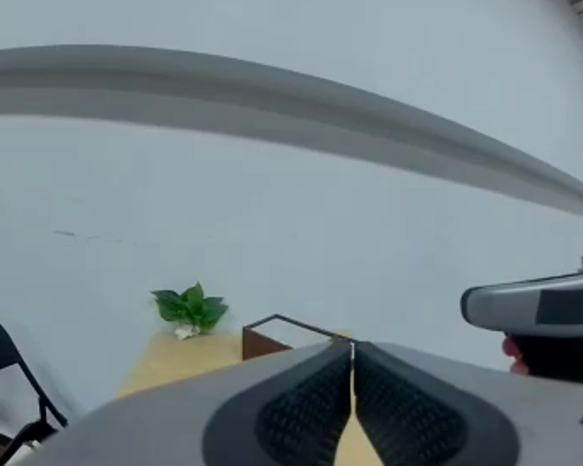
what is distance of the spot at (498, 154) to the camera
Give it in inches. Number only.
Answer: 34
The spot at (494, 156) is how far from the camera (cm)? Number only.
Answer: 90
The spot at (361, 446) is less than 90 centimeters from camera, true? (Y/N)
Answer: Y
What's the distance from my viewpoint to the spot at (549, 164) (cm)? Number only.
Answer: 80
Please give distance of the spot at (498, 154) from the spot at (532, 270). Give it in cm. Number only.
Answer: 72
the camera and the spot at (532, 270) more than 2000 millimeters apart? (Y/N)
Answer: N
